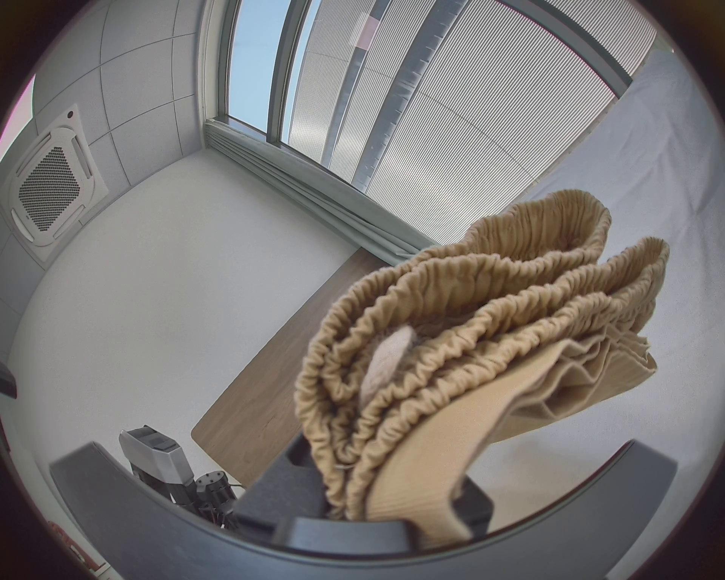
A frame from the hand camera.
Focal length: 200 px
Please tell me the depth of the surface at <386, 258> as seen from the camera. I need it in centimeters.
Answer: 119.3 centimeters
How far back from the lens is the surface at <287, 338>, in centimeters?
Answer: 93.3 centimeters
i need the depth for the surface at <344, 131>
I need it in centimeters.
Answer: 96.8 centimeters
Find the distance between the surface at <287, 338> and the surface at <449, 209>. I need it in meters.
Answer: 1.083 meters
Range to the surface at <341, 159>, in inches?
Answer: 43.6 inches
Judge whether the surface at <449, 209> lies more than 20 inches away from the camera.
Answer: yep
